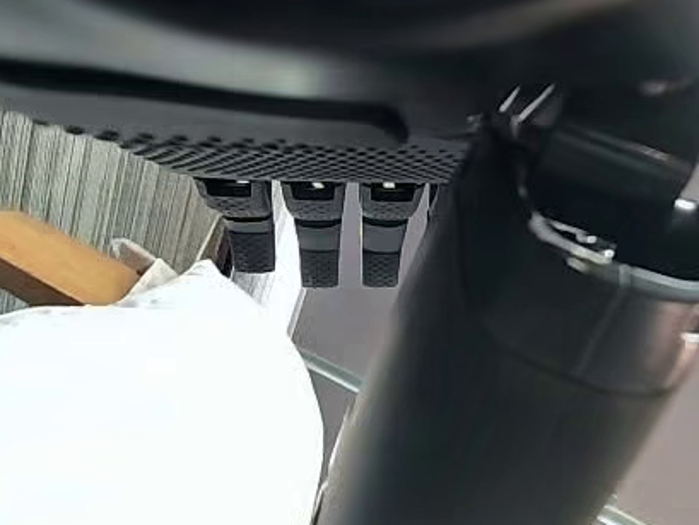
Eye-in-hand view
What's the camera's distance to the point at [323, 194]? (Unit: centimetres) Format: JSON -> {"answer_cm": 14.9}
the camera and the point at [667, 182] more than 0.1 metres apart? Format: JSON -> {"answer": false}
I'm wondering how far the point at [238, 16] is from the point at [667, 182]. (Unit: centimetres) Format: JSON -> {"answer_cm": 4.7}
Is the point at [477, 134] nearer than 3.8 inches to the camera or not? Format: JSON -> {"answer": true}
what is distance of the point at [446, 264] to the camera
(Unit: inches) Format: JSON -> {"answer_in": 2.2}
